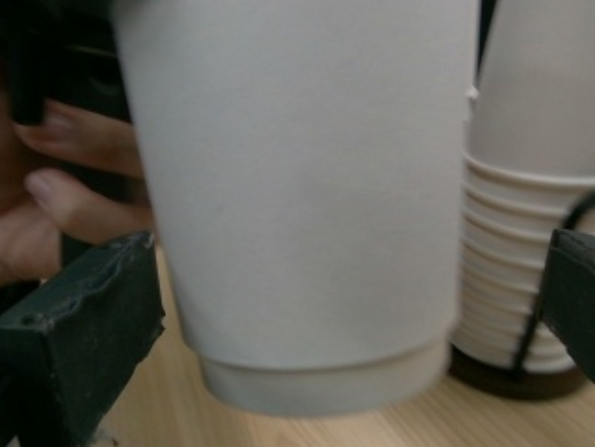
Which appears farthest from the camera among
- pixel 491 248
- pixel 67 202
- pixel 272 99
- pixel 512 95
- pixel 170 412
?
pixel 170 412

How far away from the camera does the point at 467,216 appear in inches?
8.24

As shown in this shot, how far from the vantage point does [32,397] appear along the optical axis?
0.06 m

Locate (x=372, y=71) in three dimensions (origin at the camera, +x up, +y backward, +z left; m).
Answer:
(0.027, -0.071, -0.013)

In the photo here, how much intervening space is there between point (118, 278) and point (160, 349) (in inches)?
9.38

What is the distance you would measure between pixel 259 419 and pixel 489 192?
17.5 centimetres

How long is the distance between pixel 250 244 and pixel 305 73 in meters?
0.03

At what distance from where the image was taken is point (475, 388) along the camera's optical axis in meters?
0.23

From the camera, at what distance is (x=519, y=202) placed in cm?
18.2

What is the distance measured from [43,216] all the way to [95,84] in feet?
0.20

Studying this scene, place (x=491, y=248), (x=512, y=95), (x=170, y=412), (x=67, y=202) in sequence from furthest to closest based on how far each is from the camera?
(x=170, y=412)
(x=491, y=248)
(x=512, y=95)
(x=67, y=202)

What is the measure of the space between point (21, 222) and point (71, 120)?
5.6 centimetres

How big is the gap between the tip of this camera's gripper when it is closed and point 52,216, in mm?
103

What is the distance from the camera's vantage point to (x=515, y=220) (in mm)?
187

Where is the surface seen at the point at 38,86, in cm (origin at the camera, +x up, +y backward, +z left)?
(4.2, -12.7, 8.0)

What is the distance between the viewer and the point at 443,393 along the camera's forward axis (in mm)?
227

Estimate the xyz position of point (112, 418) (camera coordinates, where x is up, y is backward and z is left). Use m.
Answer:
(-0.114, -0.241, 0.108)

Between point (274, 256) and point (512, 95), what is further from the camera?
point (512, 95)

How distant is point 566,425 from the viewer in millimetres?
203

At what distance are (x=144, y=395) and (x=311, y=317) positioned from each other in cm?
21.4

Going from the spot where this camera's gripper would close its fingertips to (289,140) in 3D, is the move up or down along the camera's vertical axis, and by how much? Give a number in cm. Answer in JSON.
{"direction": "up", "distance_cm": 2.1}

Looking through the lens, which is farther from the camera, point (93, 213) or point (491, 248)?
point (491, 248)

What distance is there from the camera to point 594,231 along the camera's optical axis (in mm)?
177

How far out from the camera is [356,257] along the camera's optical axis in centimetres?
8.0

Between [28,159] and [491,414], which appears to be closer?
[28,159]

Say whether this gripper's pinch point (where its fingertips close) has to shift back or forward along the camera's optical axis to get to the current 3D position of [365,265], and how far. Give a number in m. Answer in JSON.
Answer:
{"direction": "back", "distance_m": 0.031}

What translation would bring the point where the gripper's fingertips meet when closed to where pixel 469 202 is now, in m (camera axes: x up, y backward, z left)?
(0.018, -0.094, -0.076)
